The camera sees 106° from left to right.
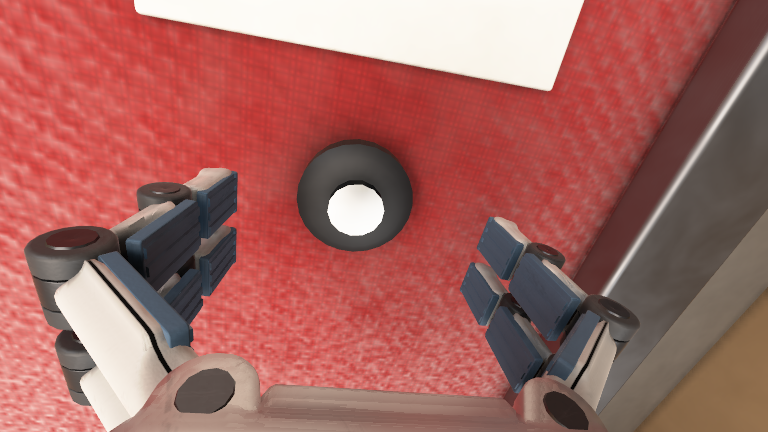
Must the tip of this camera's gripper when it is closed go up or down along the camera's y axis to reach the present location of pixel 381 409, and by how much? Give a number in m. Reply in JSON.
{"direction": "down", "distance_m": 0.022}

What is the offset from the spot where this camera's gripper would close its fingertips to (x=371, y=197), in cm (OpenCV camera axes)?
(0.4, -2.1, 1.5)

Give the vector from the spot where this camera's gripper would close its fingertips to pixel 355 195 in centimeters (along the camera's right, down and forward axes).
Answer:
(-0.5, -2.2, 1.4)

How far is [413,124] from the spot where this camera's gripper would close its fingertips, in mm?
77

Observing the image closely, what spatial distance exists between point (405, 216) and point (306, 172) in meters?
0.065

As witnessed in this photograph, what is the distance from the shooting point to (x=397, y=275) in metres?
0.222

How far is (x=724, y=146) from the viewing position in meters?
0.168

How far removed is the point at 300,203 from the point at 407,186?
0.210 ft

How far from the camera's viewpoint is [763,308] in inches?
54.64

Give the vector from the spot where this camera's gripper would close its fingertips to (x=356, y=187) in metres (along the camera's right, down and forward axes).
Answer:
(-0.005, -0.027, 0.012)

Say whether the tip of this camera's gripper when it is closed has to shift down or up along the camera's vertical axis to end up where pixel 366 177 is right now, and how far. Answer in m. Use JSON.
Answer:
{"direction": "up", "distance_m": 0.033}

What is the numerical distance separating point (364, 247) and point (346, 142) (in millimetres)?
66

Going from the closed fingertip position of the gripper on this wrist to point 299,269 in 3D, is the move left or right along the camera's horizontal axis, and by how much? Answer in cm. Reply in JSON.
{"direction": "left", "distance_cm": 5.1}

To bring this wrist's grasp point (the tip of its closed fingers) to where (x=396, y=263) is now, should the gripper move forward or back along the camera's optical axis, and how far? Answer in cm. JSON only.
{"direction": "forward", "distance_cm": 6.9}

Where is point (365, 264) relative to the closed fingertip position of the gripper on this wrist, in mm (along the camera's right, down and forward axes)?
(-3, 24, 67)

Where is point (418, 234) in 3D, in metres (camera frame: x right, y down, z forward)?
(0.025, 0.013, 0.208)

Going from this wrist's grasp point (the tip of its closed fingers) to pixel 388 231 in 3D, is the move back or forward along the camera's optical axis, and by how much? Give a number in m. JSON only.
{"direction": "forward", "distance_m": 0.034}

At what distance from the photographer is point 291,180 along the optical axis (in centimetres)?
18.3

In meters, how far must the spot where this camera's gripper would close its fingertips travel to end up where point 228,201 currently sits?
0.063

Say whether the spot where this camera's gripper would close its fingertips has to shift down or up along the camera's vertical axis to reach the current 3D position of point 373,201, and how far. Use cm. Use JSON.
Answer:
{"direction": "up", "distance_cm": 1.9}
